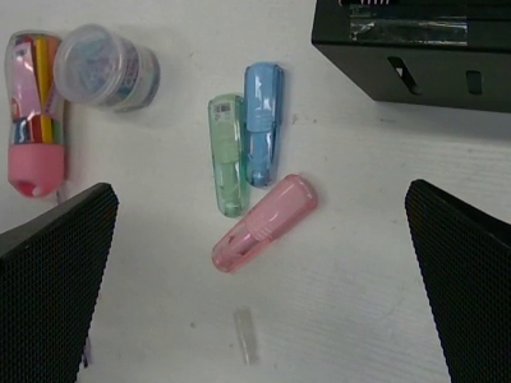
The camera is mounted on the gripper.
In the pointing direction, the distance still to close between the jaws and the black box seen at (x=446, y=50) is 6.0cm.
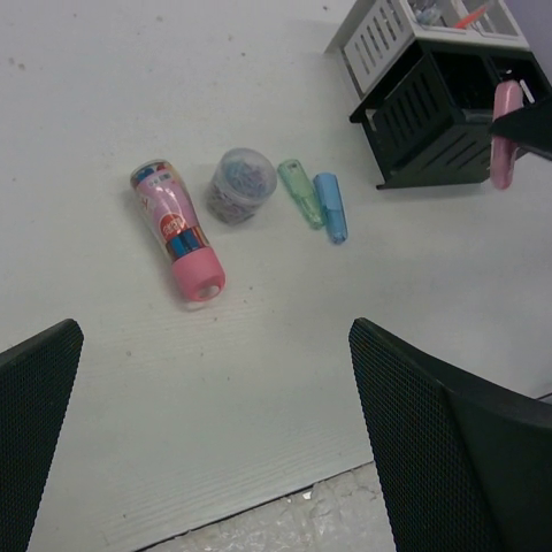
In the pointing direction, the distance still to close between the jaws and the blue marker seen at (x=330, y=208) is 31.2cm.
